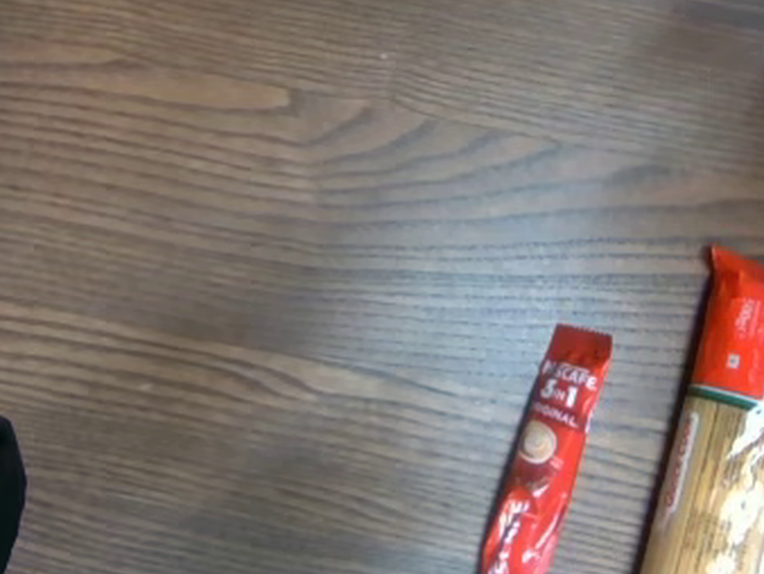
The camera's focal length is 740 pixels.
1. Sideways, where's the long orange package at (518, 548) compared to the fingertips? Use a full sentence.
The left/right displacement of the long orange package at (518, 548) relative to the tool tip is 2.0 in right.
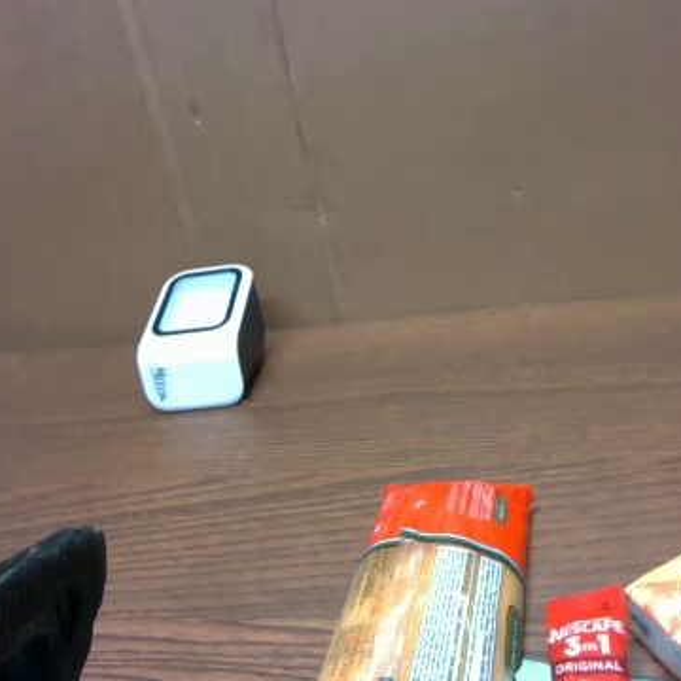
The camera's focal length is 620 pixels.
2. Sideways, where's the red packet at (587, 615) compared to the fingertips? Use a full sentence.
The left/right displacement of the red packet at (587, 615) relative to the tool tip is 3.0 in right.
